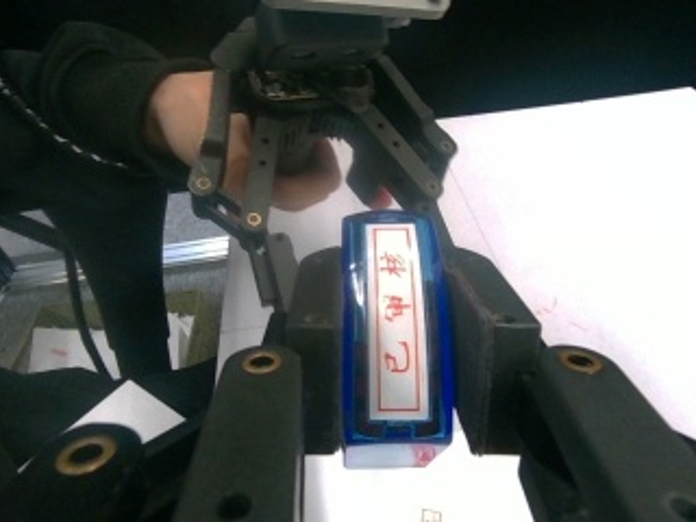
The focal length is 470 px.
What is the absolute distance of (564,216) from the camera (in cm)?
37.4

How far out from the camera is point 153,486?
0.063 metres

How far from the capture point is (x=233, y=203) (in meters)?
0.178

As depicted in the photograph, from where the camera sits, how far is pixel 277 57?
165mm

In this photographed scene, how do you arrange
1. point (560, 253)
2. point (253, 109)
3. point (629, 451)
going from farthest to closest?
point (560, 253)
point (253, 109)
point (629, 451)

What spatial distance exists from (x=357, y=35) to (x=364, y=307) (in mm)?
115

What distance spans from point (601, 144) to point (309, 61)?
0.371 meters

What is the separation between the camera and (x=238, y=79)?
0.189 m

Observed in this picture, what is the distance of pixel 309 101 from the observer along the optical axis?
0.184 meters

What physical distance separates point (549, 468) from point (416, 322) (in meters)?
0.031

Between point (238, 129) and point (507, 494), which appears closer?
point (238, 129)

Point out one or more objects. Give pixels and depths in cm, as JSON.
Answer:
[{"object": "blue stamp", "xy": [396, 338], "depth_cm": 8.5}]

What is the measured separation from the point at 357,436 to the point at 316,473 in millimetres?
181

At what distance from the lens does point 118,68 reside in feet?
0.837

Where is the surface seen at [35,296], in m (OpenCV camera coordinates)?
(-0.907, 0.104, 1.363)

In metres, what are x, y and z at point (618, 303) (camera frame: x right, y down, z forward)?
(0.178, 0.028, 0.308)

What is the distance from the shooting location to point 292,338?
0.248 ft

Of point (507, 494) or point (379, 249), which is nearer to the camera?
point (379, 249)
